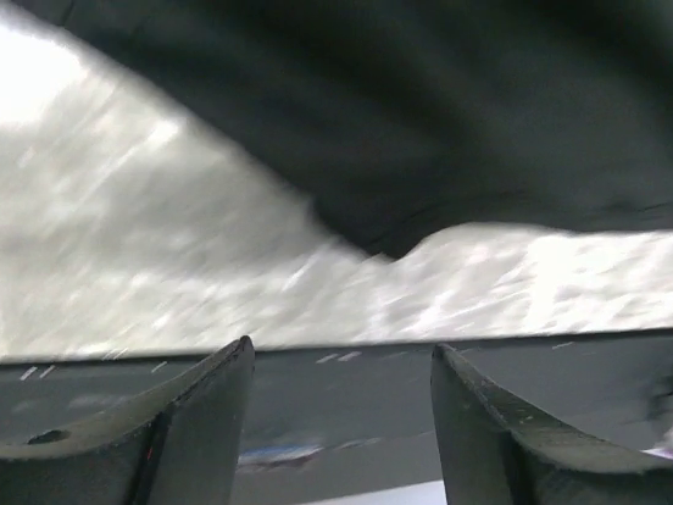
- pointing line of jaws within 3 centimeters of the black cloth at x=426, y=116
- no
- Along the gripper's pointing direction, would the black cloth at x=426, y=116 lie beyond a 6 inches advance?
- no
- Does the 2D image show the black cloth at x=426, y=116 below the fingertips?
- no
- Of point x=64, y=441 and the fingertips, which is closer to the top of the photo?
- the fingertips
